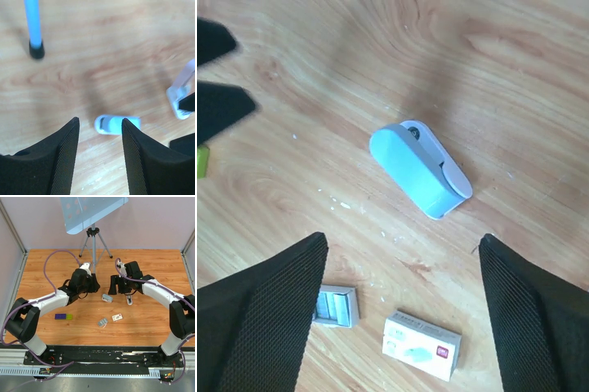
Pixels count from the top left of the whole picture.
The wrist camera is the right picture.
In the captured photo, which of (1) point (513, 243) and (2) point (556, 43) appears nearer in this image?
(2) point (556, 43)

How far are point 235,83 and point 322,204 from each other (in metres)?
0.13

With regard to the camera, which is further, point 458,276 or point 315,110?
point 315,110

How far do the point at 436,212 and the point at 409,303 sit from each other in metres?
0.09

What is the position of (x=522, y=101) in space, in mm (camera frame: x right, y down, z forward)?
(76, -55, 200)

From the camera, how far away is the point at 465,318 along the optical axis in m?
0.25

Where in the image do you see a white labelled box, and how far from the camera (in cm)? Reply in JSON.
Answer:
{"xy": [421, 344], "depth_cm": 24.9}

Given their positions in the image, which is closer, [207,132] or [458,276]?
[207,132]

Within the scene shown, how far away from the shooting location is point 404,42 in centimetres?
22.8

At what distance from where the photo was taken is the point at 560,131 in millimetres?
193

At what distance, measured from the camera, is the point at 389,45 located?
9.19 inches

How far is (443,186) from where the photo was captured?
7.86 inches

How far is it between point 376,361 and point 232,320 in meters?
0.25

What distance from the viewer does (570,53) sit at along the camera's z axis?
0.599 ft

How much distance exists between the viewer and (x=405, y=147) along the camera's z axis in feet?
0.65

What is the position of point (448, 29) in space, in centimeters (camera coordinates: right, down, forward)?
(3.4, -10.2, 21.2)

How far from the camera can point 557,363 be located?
0.07 meters

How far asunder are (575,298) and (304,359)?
1.045 ft
